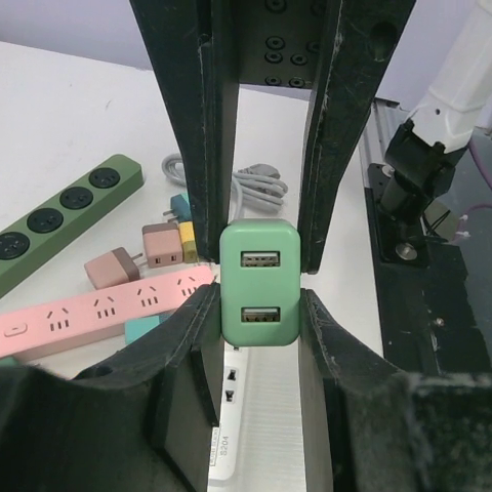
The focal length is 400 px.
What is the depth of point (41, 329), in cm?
36.9
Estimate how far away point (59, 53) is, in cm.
69.8
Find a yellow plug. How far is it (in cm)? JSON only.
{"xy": [185, 233], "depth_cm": 47.1}
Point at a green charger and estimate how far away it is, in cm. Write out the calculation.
Location: (259, 250)
Edge pixels: (220, 282), (299, 282)
Apparent size = 299 - 220 = 79 px
Real size ≈ 2.5 cm
Distance = focal length × real size / apparent size = 400 × 2.5 / 79 = 12.7 cm
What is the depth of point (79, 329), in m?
0.377
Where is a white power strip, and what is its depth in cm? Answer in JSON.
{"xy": [226, 435], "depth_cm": 5.6}
